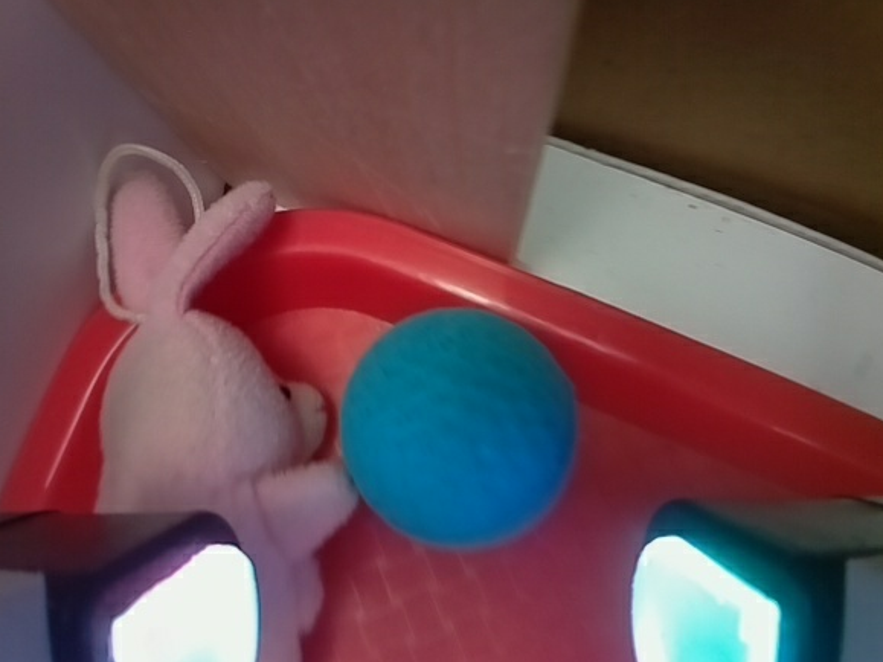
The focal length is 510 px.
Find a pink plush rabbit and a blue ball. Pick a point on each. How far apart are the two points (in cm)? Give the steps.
Pink plush rabbit: at (205, 433), depth ≈ 8.3 cm
Blue ball: at (459, 412), depth ≈ 7.8 cm
Difference in the image plane ≈ 4.2 cm
Depth difference = 8.3 − 7.8 = 0.5 cm
Straight-line distance = √(difference in the image plane² + depth difference²) = √(4.2² + 0.5²) = 4.2 cm
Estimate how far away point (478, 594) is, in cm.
10.8
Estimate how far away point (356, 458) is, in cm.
8.5
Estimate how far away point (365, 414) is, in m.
0.08
